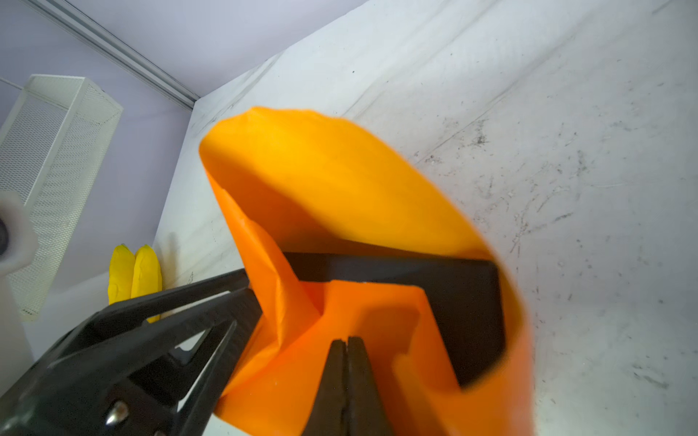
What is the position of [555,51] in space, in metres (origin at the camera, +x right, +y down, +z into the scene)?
(0.185, -0.131, 0.215)

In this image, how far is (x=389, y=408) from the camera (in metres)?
0.077

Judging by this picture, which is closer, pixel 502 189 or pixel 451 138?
pixel 502 189

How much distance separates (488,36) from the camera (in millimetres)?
252

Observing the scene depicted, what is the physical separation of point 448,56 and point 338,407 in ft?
1.029

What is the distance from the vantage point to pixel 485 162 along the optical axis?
0.219m

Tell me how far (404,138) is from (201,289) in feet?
0.746

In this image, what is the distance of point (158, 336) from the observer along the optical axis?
0.105 m

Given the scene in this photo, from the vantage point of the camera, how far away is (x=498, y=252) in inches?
7.64

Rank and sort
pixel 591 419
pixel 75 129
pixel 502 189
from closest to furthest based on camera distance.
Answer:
pixel 591 419
pixel 502 189
pixel 75 129

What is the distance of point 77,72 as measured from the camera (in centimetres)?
46.7

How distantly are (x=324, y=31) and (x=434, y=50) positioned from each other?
0.216 meters

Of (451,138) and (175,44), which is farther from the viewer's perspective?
(175,44)

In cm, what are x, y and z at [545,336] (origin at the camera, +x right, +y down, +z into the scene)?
(13.6, 8.0, 16.6)

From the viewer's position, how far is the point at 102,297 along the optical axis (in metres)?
0.472

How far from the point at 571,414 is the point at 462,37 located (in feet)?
1.039

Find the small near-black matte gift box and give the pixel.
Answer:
[472, 302]

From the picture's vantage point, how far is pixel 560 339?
0.533 ft
